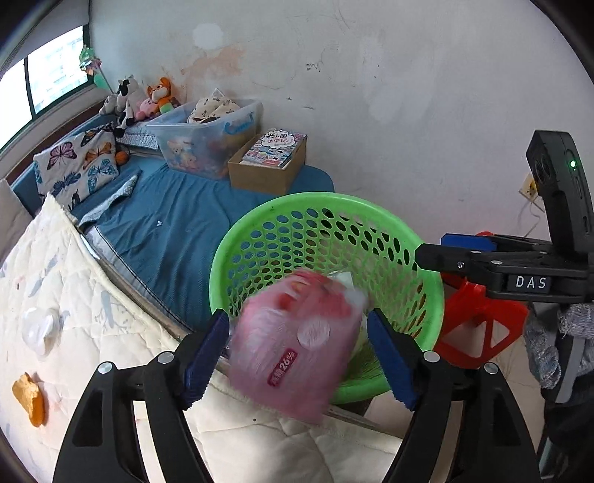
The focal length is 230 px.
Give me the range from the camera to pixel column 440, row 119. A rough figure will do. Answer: Approximately 53 centimeters.
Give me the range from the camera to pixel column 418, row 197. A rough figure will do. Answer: Approximately 77 centimeters.
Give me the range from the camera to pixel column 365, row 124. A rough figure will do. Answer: Approximately 67 centimeters.
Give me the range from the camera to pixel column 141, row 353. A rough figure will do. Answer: Approximately 14 centimeters.
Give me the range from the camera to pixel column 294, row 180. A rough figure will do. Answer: Approximately 81 centimeters.
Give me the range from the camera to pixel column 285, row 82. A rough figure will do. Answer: Approximately 68 centimeters.
